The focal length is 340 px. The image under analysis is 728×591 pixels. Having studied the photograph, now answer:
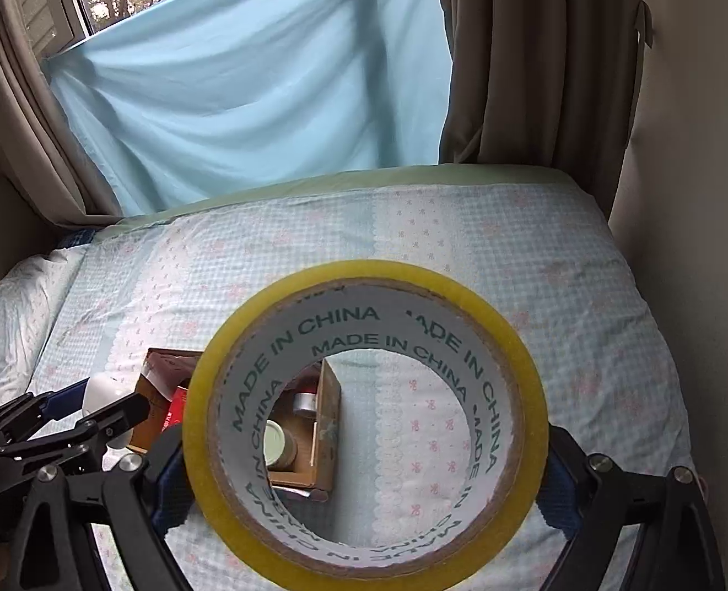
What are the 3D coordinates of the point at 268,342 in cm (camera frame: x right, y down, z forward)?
(-2.8, 1.4, 9.7)

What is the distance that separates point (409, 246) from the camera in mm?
625

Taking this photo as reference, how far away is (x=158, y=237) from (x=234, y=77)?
1.636 ft

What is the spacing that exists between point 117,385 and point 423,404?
38.6 centimetres

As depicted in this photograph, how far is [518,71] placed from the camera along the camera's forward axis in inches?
21.17

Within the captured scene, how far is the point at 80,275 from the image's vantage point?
796 millimetres

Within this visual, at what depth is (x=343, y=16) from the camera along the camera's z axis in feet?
2.075

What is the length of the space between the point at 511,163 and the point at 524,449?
2.776ft

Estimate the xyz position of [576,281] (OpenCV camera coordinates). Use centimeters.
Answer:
(37.7, -2.5, 51.5)

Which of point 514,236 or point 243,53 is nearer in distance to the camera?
point 514,236

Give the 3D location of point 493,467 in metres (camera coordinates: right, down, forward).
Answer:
(0.035, 0.047, 0.078)

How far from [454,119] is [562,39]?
1.119ft

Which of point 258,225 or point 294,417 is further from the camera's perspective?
point 258,225

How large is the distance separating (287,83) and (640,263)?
105.2 cm

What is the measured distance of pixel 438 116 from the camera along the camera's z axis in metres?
0.864

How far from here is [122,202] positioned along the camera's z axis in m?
1.113

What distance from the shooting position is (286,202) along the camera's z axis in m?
0.760

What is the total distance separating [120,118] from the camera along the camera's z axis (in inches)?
31.72

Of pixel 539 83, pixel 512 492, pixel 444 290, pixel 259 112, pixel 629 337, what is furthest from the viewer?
pixel 259 112

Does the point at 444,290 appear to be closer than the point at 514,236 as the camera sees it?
Yes

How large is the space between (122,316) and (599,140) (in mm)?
1241

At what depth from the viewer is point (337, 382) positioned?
472 millimetres

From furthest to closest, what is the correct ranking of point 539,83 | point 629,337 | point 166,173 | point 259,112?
point 166,173 → point 259,112 → point 539,83 → point 629,337
